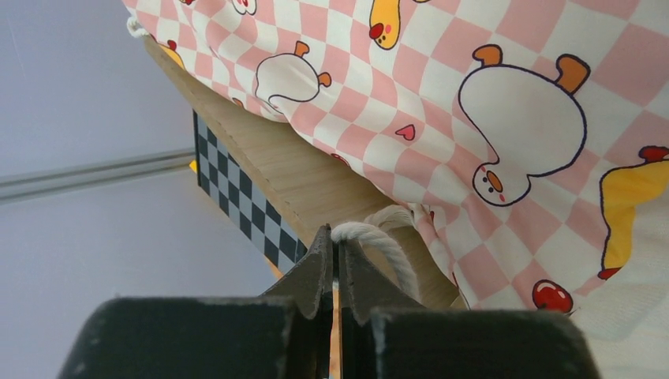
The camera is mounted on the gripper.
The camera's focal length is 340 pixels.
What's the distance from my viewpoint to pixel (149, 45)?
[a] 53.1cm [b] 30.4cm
[b]
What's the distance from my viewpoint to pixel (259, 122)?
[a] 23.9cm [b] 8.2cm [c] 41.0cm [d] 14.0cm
[a]
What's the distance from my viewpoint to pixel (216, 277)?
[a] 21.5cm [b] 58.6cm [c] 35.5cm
[b]
